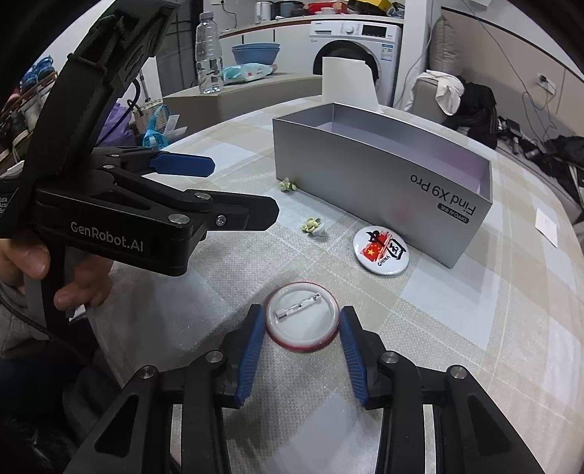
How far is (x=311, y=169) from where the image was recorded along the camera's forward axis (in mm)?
191

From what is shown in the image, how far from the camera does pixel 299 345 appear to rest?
0.112 meters

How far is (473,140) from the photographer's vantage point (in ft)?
1.279

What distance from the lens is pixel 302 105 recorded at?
0.457 meters

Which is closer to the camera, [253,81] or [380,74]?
[253,81]

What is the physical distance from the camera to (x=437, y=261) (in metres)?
0.152

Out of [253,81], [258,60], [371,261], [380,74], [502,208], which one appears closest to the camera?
[371,261]

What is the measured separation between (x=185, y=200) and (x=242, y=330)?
60 millimetres

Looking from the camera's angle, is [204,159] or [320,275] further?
[204,159]

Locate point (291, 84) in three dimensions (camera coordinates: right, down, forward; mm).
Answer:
(-6, -406, 529)

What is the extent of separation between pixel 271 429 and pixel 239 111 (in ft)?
1.770

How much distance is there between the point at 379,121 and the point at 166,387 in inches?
10.50

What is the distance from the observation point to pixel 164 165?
0.153 metres

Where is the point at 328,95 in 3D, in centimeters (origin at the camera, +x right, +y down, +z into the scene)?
(7.5, -30.9, 43.9)

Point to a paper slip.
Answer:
[546, 223]

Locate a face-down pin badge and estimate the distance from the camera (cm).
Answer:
(301, 316), 12.4 cm

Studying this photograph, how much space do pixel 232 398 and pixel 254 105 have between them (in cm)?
55.6

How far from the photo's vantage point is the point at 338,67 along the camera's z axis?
0.383 metres

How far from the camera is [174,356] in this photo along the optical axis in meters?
0.107
